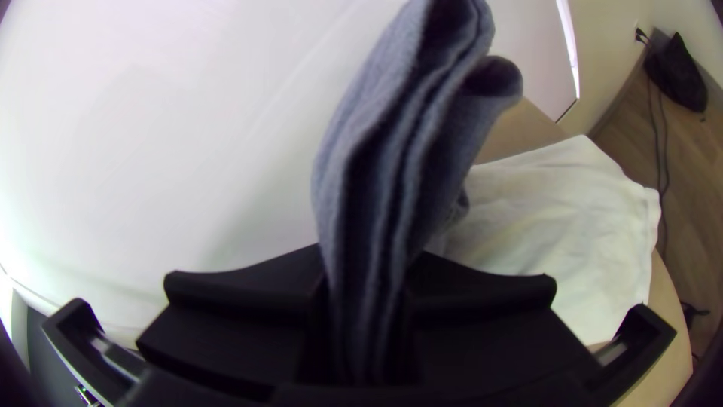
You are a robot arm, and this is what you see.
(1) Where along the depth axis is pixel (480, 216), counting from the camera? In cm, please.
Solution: 21.9 cm or so.
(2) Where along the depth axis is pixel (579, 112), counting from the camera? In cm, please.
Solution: 59.9 cm or so.
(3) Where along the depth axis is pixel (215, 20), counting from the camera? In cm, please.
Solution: 22.6 cm or so.
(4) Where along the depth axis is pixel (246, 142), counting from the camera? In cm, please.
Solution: 35.6 cm or so.
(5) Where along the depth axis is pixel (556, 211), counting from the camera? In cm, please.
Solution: 17.1 cm or so.
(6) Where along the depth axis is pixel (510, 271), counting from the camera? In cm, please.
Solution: 18.2 cm or so.
